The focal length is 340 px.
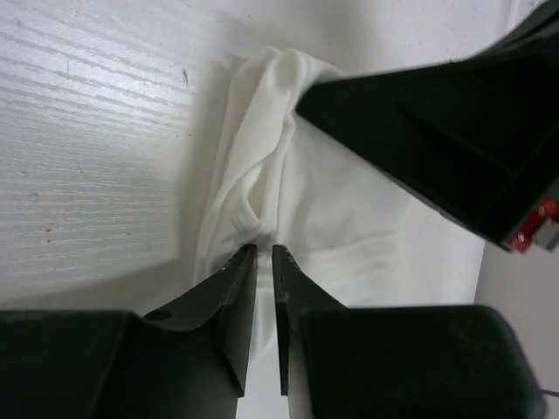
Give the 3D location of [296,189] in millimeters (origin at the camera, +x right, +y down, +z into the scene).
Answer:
(12, -12, 172)

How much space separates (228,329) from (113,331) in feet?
0.153

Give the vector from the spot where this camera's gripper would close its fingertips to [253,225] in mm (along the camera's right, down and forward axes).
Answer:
(-4, -12, 4)

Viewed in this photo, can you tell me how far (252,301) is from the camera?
148mm

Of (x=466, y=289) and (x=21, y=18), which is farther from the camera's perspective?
(x=466, y=289)

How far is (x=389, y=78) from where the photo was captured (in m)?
0.126

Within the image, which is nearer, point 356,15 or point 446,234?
point 356,15

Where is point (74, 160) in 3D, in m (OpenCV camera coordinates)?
(-0.059, -0.016, 0.101)

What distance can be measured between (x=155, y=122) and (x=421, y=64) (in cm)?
25.3

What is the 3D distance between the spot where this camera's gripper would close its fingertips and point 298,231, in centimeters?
3.5

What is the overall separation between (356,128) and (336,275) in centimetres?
11.5

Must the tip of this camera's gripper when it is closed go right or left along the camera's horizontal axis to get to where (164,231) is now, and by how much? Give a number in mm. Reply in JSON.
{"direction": "left", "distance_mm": 36}

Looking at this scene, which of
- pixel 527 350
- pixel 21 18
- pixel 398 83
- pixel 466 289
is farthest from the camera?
pixel 527 350

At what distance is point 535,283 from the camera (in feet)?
2.091

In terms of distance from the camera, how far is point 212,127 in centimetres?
13.6

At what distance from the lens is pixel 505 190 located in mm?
121

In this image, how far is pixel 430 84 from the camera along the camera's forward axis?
12.6 centimetres

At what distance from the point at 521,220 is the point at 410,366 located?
11.2 cm

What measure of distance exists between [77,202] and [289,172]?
93mm

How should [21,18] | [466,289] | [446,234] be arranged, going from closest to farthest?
[21,18] → [446,234] → [466,289]

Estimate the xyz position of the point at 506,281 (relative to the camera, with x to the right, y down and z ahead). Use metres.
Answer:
(0.461, 0.133, 0.666)

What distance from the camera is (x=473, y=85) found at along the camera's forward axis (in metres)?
0.125

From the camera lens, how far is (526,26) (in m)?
0.135

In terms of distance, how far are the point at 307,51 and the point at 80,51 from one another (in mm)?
110

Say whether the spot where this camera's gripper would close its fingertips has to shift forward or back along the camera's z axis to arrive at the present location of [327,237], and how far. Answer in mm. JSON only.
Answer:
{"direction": "forward", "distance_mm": 50}

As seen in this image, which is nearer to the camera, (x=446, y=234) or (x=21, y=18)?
(x=21, y=18)

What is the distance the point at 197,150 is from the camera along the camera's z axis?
5.23 inches
